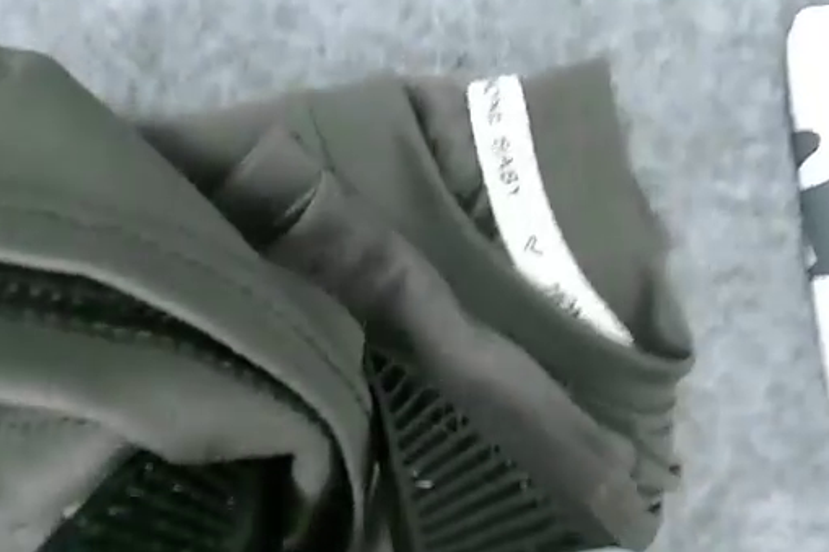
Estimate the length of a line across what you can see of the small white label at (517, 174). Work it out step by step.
True span ≈ 4.9 cm
Endpoints: (476, 81), (580, 318)
Apparent span = √((580 - 476)² + (318 - 81)²) = 259 px
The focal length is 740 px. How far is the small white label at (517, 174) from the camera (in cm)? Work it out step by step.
Depth = focal length · true span / apparent span = 740 · 4.9 / 259 = 14.0 cm
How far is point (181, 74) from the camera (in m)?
0.16
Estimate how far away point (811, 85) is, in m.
0.16
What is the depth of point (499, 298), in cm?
14.0
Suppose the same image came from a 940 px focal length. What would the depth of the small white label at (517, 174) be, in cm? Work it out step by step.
Depth = focal length · true span / apparent span = 940 · 4.9 / 259 = 17.8 cm
